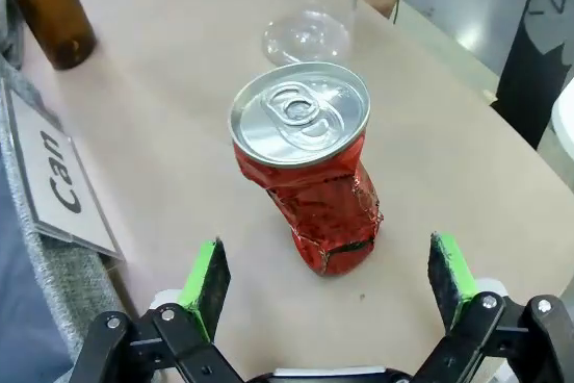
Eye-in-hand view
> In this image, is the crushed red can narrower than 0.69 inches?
No
